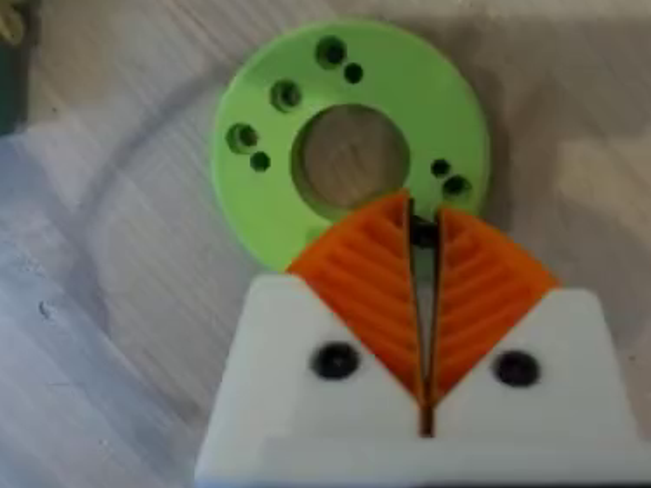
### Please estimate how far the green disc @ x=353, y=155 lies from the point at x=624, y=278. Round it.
approximately 11 centimeters

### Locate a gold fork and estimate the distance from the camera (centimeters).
I don't see a gold fork.

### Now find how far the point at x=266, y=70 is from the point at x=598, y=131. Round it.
approximately 11 centimeters

